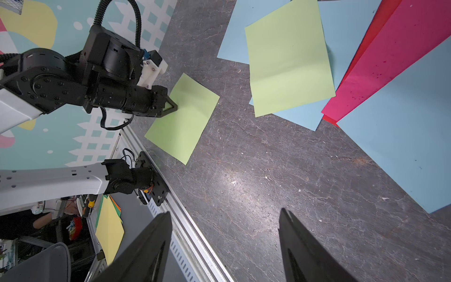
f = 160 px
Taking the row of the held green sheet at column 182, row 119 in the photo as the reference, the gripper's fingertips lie below it.
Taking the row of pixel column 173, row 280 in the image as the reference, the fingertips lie above it.
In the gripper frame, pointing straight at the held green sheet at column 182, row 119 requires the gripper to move down.
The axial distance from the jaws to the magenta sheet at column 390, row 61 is 20.0 cm.
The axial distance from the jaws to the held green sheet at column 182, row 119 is 39.6 cm.
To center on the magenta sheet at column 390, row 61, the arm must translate right.
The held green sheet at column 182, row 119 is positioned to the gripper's left.
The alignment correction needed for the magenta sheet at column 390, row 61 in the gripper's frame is 25.4 cm right and 7.6 cm up.
